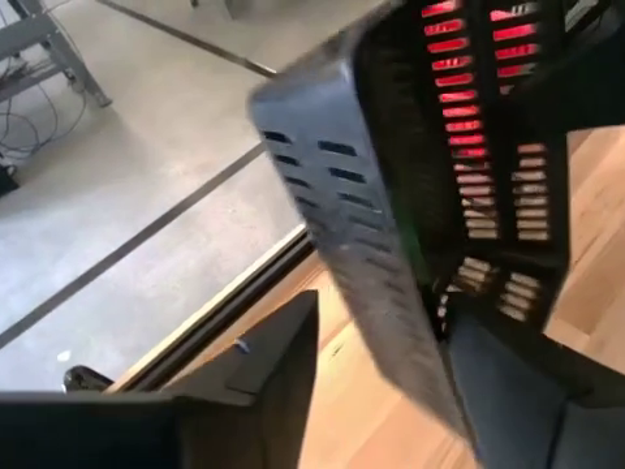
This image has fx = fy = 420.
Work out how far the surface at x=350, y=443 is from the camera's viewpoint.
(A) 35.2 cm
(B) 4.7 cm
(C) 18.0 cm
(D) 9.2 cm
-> A
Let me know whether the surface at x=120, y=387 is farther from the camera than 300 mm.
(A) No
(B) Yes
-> B
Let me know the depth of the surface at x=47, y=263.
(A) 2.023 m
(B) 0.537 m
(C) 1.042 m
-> A
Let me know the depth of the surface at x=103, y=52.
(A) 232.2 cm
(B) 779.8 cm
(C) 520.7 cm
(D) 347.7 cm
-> D
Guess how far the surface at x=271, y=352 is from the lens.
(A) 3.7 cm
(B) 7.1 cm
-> B
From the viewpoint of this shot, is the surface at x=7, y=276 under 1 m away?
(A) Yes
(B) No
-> B
